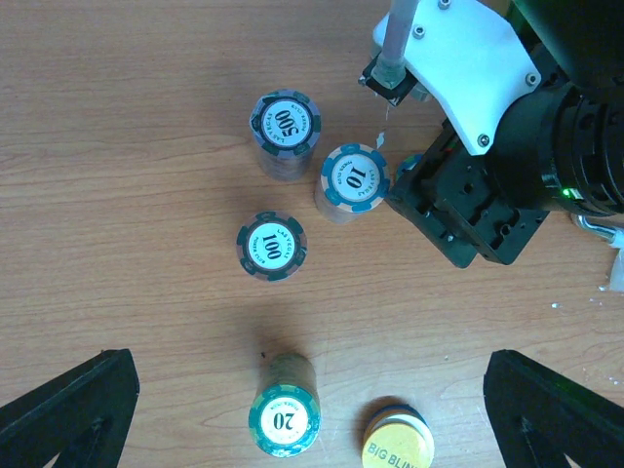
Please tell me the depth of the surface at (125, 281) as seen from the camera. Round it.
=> The depth is 0.27 m.
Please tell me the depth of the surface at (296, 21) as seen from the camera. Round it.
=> The depth is 0.29 m.
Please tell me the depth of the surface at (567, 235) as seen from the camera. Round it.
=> The depth is 0.30 m.
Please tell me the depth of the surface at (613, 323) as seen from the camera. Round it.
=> The depth is 0.29 m.
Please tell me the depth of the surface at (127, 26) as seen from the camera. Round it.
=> The depth is 0.28 m.
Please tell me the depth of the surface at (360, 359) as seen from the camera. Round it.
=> The depth is 0.28 m.
